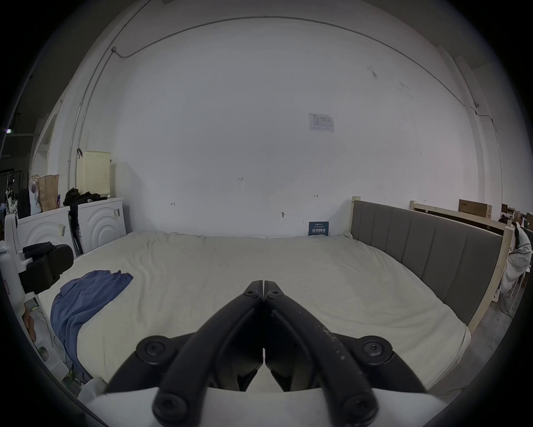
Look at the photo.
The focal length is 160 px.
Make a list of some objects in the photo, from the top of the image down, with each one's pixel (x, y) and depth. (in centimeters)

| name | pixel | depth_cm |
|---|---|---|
| white paper notice | [319, 122] | 113.6 |
| dark blue sign | [315, 228] | 127.8 |

